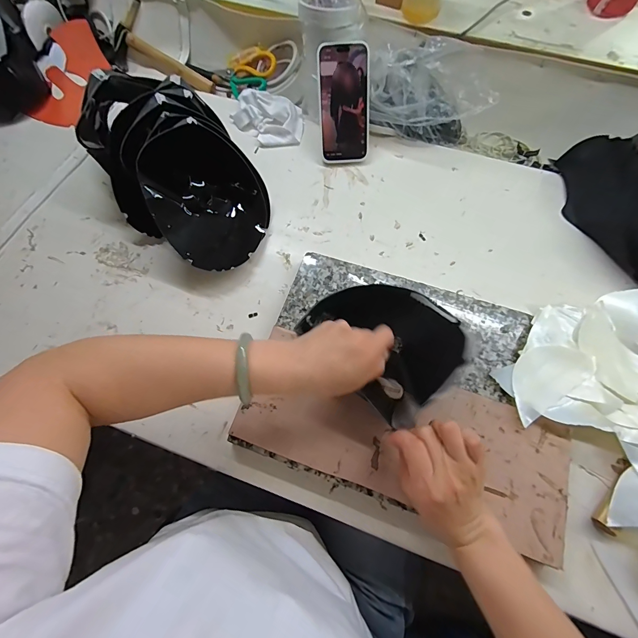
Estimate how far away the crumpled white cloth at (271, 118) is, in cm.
61.6
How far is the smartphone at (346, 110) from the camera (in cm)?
54.9
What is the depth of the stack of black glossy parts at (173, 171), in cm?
52.1
